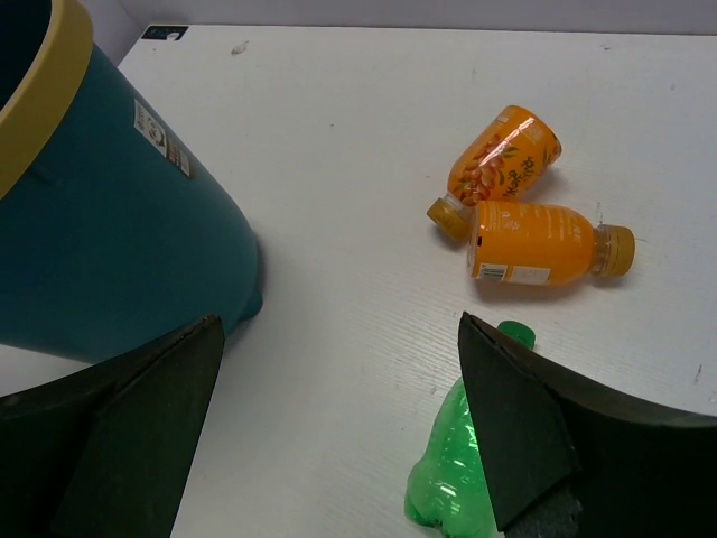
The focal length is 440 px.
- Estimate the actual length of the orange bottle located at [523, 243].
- about 12.0 cm
